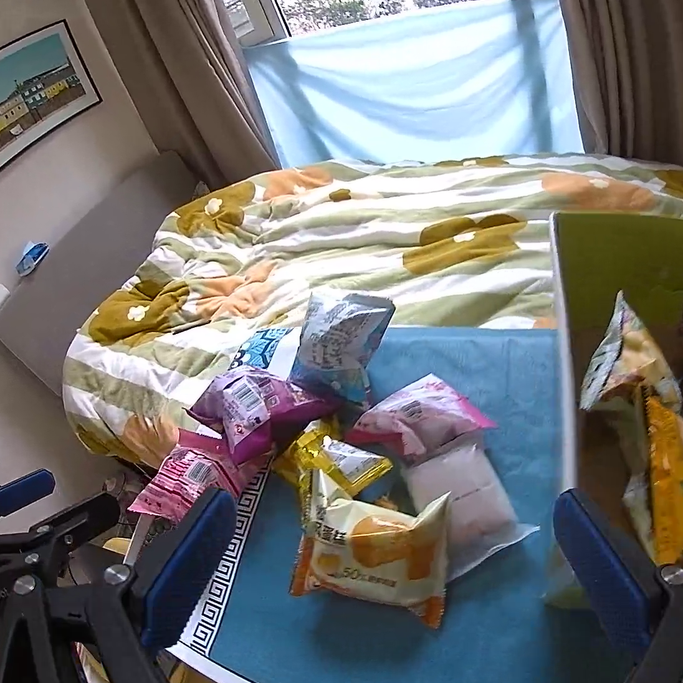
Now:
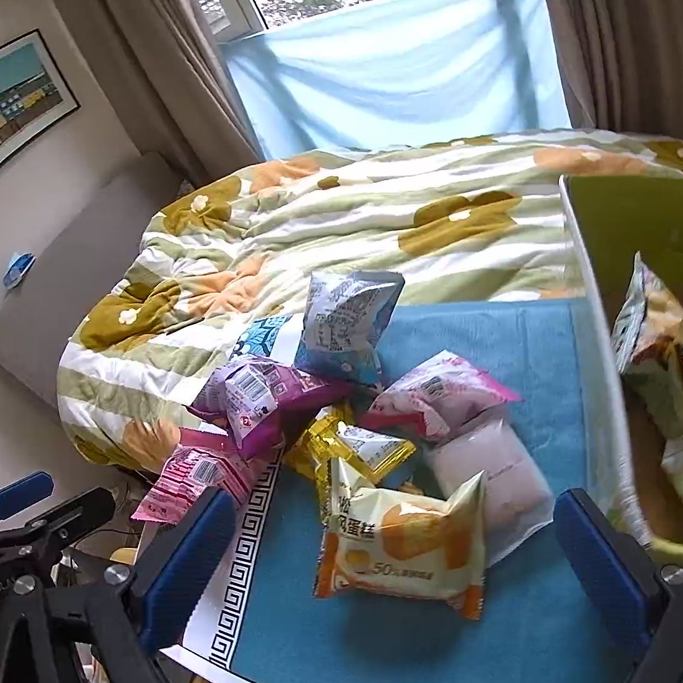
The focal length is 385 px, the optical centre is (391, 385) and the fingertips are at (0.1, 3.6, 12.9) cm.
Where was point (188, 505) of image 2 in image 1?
[183, 502]
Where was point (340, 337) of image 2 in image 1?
[332, 356]
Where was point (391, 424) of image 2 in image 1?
[374, 441]
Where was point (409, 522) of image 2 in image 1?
[377, 533]
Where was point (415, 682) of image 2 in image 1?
[375, 681]
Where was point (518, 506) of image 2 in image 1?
[483, 527]
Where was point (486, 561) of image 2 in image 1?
[448, 575]
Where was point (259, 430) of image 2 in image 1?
[251, 438]
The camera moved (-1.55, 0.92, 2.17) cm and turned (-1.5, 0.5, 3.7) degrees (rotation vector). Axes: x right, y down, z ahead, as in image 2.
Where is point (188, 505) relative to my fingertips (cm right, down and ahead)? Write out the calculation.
In image 1: (183, 502)
Lens distortion: too large to triangulate
Depth by eye: about 27.9 cm
Right of the camera: about -17.1 cm
Down from the camera: about 10.1 cm
Offset = (right, down, depth) - fingertips = (-17.1, 10.1, 27.9) - (0.1, 3.6, 12.9) = (-17.2, 6.5, 15.0) cm
Would the fingertips close on that exact spot? no
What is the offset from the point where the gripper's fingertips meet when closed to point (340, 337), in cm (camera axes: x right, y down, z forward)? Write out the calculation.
In image 1: (332, 356)
Lens distortion: small
Corrected for the turn = (332, 356) rotated by (1.5, -0.5, -3.7) degrees = (326, 350)
Parallax in x = 326 - 340 = -14 px
Pixels from centre = 326 - 391 = -65 px
Depth = (focal length * move right - pixels from centre * move ahead) / parallax = (385 * (-1.55) - (-65) * 2.17) / (-14) = (-596.75 - (-141.05)) / (-14) = -455.7 / (-14) = 32.5 cm
Right of the camera = (x - centre x) * depth / focal length = (340 - 391) * 32.5 / 385 = -4.3 cm
Down from the camera = (y - centre y) * depth / focal length = (337 - 385) * 32.5 / 385 = -4.1 cm
Offset = (right, down, depth) - fingertips = (-4.3, -4.1, 32.5) - (0.1, 3.6, 12.9) = (-4.4, -7.7, 19.6) cm
Would the fingertips close on that exact spot? no
